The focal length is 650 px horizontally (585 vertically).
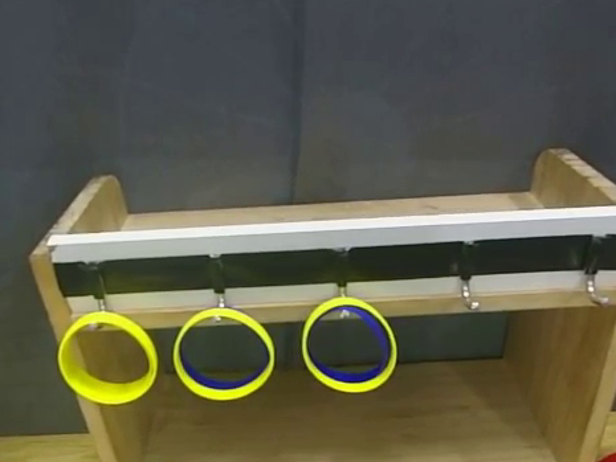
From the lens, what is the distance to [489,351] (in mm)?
680

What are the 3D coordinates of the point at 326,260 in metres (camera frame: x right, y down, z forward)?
(0.011, 0.021, 0.408)

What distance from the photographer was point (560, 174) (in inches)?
20.72

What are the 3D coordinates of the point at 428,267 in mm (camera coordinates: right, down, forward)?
(78, 27, 421)

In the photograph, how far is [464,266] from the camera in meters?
0.416

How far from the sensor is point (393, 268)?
1.384 ft

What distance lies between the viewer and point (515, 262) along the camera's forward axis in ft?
1.394

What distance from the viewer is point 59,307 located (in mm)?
423

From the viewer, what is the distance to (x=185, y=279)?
418 mm

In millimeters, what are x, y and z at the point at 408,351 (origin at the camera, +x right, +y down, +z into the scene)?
(105, 140, 670)

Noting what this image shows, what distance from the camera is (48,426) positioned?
762 millimetres

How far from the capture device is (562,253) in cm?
43.2
